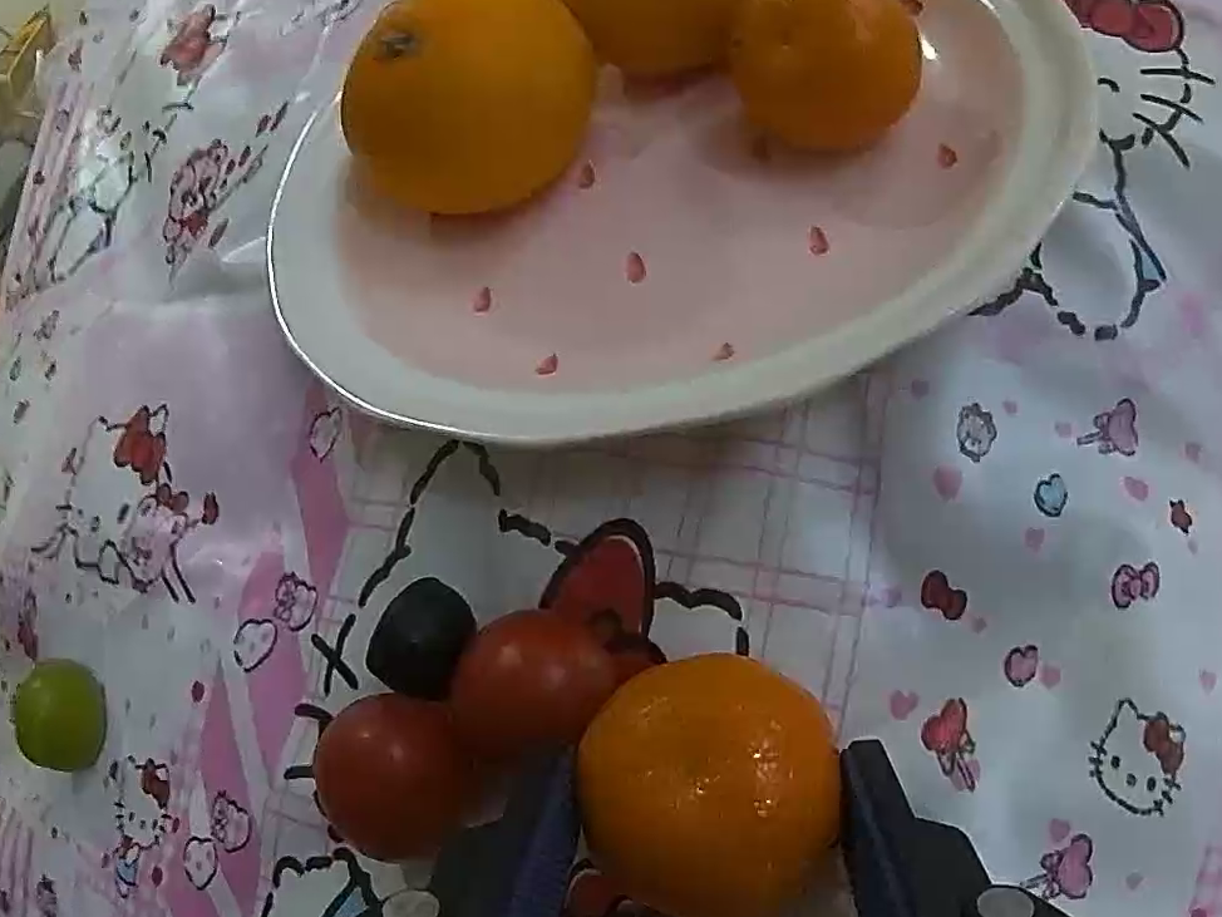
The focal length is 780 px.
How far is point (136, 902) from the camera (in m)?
0.147
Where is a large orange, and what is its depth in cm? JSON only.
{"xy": [708, 767], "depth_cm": 10.6}
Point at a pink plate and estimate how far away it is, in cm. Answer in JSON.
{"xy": [693, 275], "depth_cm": 15.8}
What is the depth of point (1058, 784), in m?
0.117
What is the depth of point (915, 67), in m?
0.136
